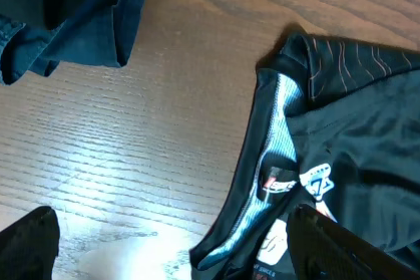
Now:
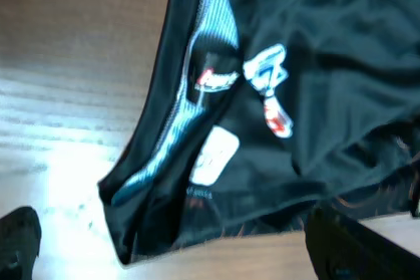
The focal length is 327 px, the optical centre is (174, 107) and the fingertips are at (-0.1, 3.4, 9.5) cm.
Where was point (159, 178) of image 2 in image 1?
[234, 253]
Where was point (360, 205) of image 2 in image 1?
out of view
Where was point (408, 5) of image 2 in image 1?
out of view
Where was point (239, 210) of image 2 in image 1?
out of view
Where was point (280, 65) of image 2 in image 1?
[327, 177]
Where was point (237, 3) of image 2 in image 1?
[293, 134]
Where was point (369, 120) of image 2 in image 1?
[418, 229]
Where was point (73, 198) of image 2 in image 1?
[171, 259]
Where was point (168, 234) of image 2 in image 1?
out of view
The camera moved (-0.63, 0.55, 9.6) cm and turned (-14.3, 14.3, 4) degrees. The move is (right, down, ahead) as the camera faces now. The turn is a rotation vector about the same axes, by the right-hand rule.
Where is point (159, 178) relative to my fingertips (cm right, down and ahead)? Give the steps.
In image 1: (234, 253)
Lens distortion: small, but there's too little parallax to triangulate reliably
Depth by eye ≈ 19.9 cm
Right of the camera = (x - centre x) · depth / focal length = (159 - 174) · 19.9 / 327 = -0.9 cm
Down from the camera = (y - centre y) · depth / focal length = (178 - 107) · 19.9 / 327 = 4.3 cm
Offset = (right, down, depth) - fingertips = (-0.9, 4.3, 19.9) - (-0.1, 3.4, 9.5) = (-0.8, 0.9, 10.4) cm
Between the fingers? no
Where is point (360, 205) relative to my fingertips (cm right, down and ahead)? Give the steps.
In image 1: out of view, so can't triangulate
Depth by eye ≈ 28.2 cm
Right of the camera ≈ 16.2 cm
Down from the camera ≈ 8.6 cm
Offset = (right, down, depth) - fingertips = (16.2, 8.6, 28.2) - (-0.1, 3.4, 9.5) = (16.3, 5.2, 18.7) cm
Between the fingers? no
